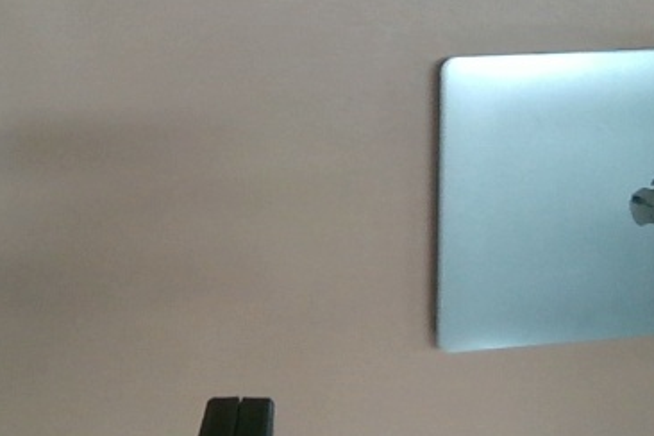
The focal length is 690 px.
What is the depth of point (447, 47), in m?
0.45
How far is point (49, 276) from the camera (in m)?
0.46
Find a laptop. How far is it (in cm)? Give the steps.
Position in the image: (633, 193)
Edges: (637, 51), (649, 333)
Apparent size = √((649 - 637)² + (333 - 51)²) = 282 px
True size ≈ 21.0 cm
Depth = focal length · true size / apparent size = 690 · 21.0 / 282 = 51.4 cm
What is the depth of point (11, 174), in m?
0.44
